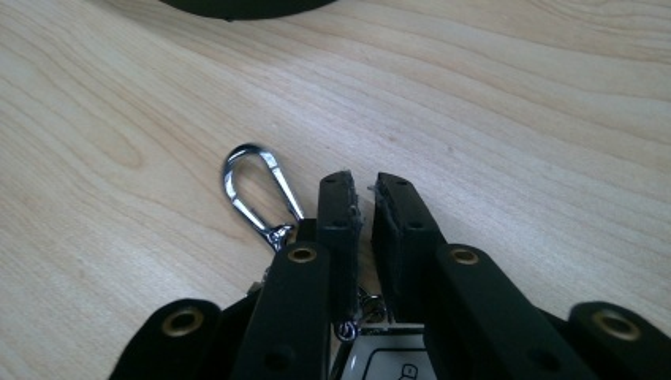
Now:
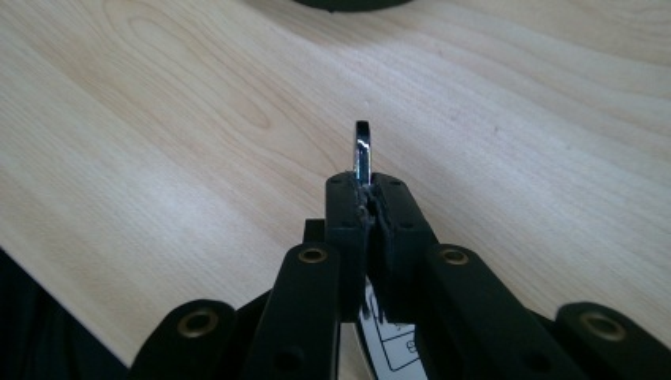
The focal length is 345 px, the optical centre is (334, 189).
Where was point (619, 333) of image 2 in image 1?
on the gripper
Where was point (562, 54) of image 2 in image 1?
[519, 54]
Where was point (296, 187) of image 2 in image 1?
[175, 248]
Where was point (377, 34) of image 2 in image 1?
[287, 42]
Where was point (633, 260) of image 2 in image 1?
out of view
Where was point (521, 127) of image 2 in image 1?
[482, 144]
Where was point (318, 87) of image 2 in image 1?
[211, 110]
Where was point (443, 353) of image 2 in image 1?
on the gripper
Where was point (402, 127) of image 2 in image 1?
[324, 154]
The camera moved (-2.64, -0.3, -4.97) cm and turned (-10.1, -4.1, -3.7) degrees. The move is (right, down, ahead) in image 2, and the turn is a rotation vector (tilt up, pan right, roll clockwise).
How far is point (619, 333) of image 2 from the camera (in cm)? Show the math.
Same point in image 1: it moves with the camera, so can't triangulate
Depth ≈ 5.5 cm
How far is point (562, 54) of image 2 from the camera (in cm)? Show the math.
Same point in image 1: (519, 54)
Lens distortion: small
Without the rotation = (519, 54) rotated by (10.1, 4.1, 3.7) degrees = (583, -15)
Shift in y = -15 - 54 = -69 px
Pixels from centre = -15 - 189 = -204 px
Depth = (focal length · move down - pixels from centre · move ahead) / shift = (345 · (-0.3) - (-204) · (-4.97)) / (-69) = (-103.5 - 1013.88) / (-69) = -1117.38 / (-69) = 16.2 cm
